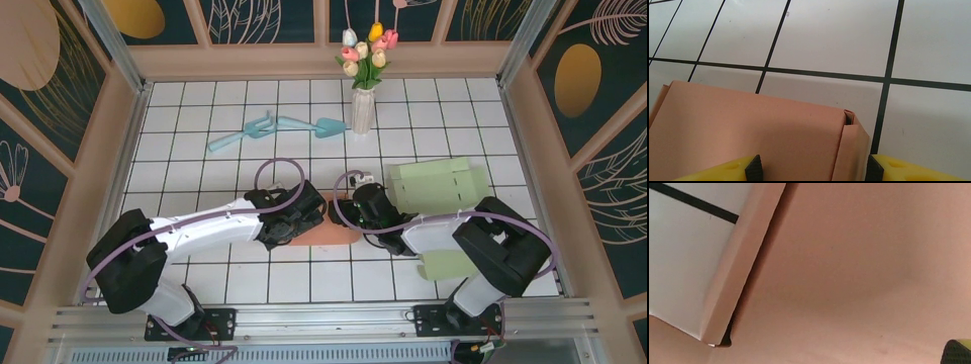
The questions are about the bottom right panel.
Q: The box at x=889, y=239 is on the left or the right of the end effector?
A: right
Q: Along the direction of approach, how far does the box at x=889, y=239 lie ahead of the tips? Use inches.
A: 1.2
